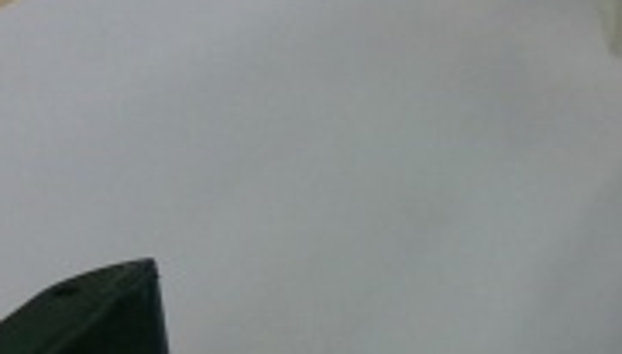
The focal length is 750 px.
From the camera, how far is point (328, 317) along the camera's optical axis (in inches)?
9.24

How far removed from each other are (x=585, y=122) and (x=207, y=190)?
143mm

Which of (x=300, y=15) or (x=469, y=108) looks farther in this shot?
(x=300, y=15)

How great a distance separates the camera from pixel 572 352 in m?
0.21

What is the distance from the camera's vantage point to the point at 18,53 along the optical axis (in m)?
0.37

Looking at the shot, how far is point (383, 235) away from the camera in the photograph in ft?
0.83

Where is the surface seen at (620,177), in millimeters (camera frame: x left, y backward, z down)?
(-109, -251, -1)

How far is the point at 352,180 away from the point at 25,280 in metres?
0.11

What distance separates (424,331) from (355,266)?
35mm

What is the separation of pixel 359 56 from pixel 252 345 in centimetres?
14.3

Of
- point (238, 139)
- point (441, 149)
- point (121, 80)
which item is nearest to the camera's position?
point (441, 149)

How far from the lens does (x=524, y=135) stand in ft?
0.90

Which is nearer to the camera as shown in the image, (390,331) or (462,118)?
(390,331)

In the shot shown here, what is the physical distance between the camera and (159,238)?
0.27 m

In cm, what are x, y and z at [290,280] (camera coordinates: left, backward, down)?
(0.6, -24.9, 3.4)

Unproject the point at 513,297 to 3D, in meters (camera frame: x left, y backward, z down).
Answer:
(-0.063, -0.226, 0.038)

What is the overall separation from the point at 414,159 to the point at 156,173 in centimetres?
9.6

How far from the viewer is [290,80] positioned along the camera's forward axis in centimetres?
32.2

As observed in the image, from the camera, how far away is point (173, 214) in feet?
0.92

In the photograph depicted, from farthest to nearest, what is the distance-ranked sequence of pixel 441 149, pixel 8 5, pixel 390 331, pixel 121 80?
pixel 8 5 → pixel 121 80 → pixel 441 149 → pixel 390 331

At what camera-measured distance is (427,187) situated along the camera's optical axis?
266 millimetres

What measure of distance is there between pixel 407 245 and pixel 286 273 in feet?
0.13

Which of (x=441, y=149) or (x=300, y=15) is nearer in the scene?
(x=441, y=149)
